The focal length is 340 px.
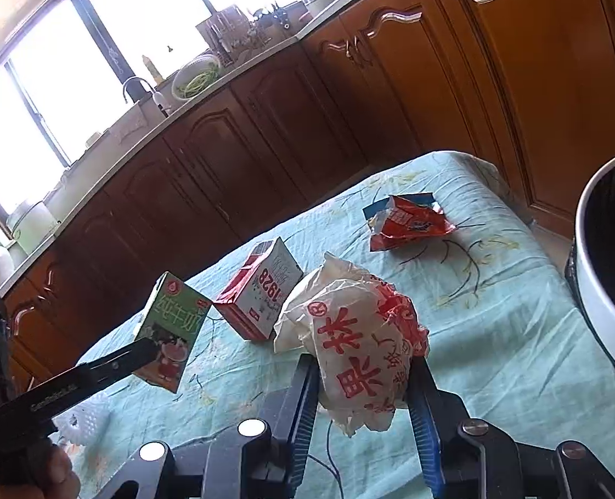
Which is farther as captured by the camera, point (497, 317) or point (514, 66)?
point (514, 66)

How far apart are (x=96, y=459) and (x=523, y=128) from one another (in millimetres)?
908

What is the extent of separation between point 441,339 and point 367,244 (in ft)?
0.441

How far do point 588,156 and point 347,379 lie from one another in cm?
63.5

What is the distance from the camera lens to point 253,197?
58.89 inches

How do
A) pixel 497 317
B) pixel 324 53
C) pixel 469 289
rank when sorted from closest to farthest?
pixel 497 317
pixel 469 289
pixel 324 53

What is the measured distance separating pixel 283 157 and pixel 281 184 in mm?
125

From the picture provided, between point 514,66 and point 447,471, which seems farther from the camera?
point 514,66

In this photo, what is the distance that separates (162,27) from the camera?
160.7 cm

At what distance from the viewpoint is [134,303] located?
149.9cm

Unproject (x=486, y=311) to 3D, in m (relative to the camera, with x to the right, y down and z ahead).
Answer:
(0.102, 0.035, 0.173)

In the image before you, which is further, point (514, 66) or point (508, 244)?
point (514, 66)

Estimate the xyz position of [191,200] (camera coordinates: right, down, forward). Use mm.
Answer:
(-514, -220, 1426)

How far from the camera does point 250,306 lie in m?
0.272

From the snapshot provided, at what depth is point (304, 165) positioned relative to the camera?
1506 millimetres

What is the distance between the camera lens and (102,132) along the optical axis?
1689mm

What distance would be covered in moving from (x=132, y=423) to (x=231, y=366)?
157 millimetres

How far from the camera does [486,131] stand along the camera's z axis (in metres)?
0.685

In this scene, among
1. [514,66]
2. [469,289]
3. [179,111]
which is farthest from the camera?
[179,111]

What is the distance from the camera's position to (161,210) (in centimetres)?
140.0

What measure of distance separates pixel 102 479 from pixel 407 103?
43.21 inches

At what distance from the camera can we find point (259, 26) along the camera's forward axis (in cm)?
150.5

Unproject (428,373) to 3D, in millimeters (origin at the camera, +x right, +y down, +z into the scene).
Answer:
(38, 39, 97)
